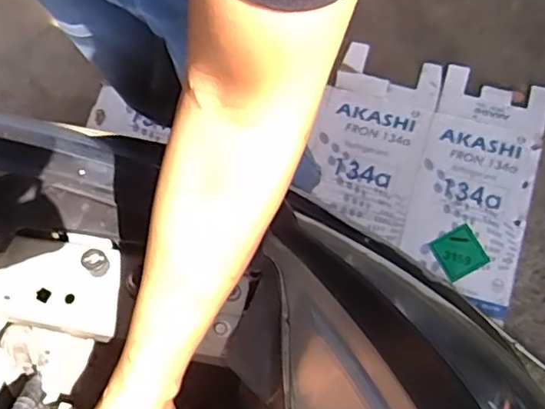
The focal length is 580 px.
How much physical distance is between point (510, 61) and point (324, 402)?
47.02 inches

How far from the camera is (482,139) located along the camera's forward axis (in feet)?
4.159

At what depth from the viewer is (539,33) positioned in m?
1.430

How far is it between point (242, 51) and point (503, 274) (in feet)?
3.471

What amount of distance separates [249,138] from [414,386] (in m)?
0.215

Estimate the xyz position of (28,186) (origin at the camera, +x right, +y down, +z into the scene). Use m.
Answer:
(-0.231, -0.016, 0.566)

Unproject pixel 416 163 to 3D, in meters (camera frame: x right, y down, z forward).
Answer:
(0.323, -0.091, 1.283)

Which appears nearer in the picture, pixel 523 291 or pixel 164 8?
pixel 164 8

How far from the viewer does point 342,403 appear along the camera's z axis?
419mm

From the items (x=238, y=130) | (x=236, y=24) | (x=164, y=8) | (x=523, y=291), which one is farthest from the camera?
(x=523, y=291)

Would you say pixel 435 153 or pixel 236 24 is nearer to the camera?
pixel 236 24

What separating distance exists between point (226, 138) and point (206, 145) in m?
0.017

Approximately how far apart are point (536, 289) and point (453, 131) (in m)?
0.389

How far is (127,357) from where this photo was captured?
425 mm

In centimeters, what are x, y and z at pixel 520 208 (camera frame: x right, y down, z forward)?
(52.6, 0.9, 119.6)

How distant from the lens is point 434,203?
1.251 meters

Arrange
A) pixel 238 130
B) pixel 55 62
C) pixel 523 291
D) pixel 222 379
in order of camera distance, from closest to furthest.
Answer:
pixel 238 130 < pixel 222 379 < pixel 523 291 < pixel 55 62

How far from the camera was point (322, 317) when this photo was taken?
463 millimetres

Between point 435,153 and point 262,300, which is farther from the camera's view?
point 435,153

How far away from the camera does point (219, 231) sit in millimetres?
356

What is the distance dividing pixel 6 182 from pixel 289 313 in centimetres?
30.0

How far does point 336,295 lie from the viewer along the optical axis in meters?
0.464

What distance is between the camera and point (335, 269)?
485mm
